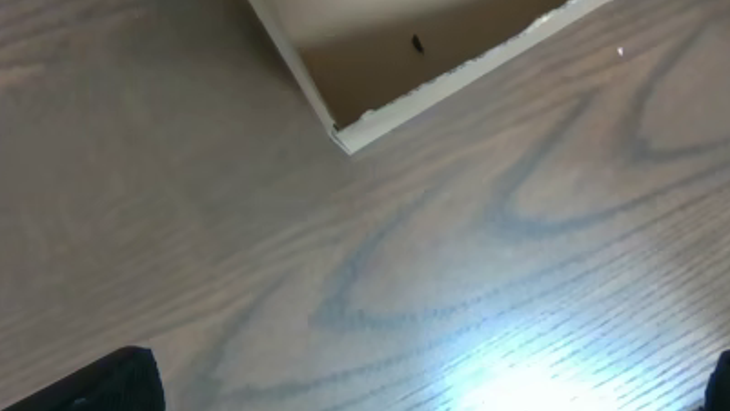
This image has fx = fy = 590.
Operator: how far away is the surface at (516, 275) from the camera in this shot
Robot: I'd estimate 35.4 centimetres.
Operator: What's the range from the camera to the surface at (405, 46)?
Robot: Depth: 35.9 centimetres.
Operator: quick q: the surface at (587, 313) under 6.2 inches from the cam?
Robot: Nope.
